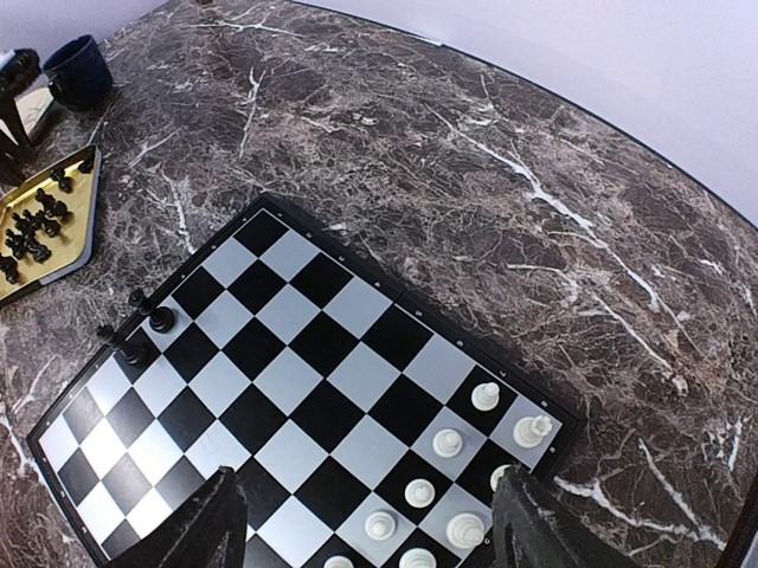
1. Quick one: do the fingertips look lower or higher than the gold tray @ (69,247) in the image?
Lower.
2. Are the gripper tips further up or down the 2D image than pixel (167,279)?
Down.
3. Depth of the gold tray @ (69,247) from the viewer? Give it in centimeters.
32cm.
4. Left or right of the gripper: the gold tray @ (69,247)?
Left.
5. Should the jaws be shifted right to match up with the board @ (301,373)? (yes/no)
No.
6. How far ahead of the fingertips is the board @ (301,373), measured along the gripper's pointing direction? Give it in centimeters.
13cm.
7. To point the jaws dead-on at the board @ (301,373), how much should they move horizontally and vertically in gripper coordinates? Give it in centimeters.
Left 4cm, then down 6cm.
